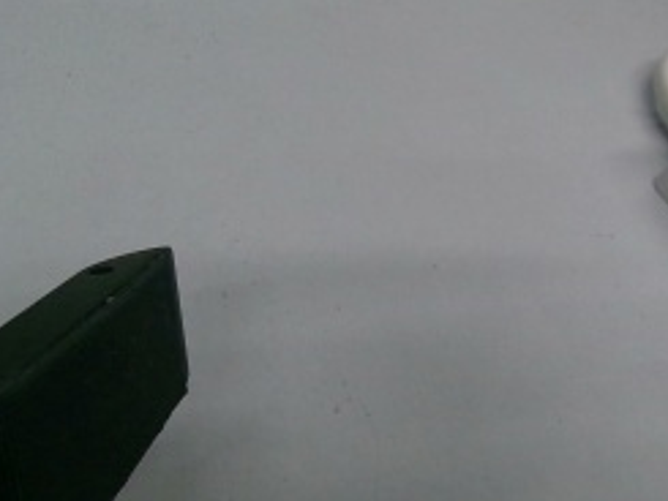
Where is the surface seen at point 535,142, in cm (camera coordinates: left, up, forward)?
(-5.9, 3.1, 16.7)

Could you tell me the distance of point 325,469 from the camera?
0.111 metres

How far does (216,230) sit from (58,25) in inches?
3.08

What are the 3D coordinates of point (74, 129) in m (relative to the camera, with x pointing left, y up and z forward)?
(0.060, 0.029, 0.151)

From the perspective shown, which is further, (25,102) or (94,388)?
(25,102)

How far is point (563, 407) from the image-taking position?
122 millimetres

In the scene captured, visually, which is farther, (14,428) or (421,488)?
(421,488)

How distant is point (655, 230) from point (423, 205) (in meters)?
0.066

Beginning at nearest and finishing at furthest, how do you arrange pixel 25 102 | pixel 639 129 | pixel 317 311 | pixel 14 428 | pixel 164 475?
pixel 14 428 < pixel 164 475 < pixel 317 311 < pixel 25 102 < pixel 639 129

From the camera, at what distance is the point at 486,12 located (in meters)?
0.200

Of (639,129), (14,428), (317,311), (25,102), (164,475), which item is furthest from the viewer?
(639,129)

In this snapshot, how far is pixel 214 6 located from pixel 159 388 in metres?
0.134

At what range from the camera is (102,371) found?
0.074m

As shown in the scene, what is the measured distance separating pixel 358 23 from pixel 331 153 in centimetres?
5.6

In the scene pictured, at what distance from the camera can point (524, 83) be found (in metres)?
0.181

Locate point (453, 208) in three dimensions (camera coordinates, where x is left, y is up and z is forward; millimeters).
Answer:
(-31, 11, 150)

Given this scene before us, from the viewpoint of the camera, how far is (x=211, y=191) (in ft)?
0.476

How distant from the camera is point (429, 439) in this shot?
0.116 m

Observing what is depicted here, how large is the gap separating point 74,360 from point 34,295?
65mm

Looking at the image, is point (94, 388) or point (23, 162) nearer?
point (94, 388)

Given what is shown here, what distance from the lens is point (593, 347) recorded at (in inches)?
5.14

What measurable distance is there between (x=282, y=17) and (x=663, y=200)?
0.412ft

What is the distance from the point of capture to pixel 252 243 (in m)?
0.138
